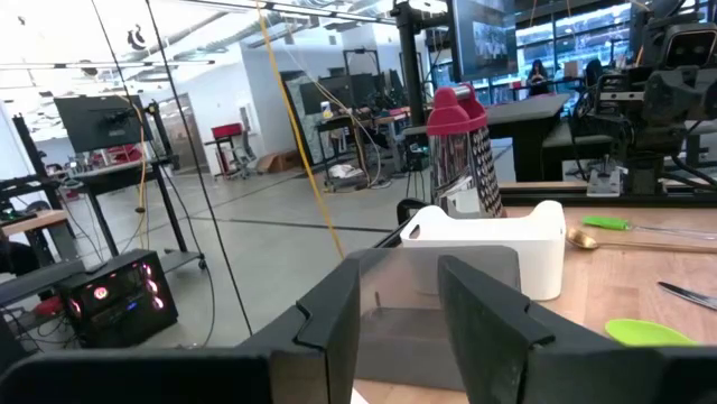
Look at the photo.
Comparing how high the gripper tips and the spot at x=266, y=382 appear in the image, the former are higher.
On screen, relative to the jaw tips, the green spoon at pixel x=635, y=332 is lower.
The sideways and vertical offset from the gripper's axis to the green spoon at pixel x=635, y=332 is 24.7 cm to the right and 17.2 cm down.
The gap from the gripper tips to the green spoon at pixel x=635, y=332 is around 35.0 cm.
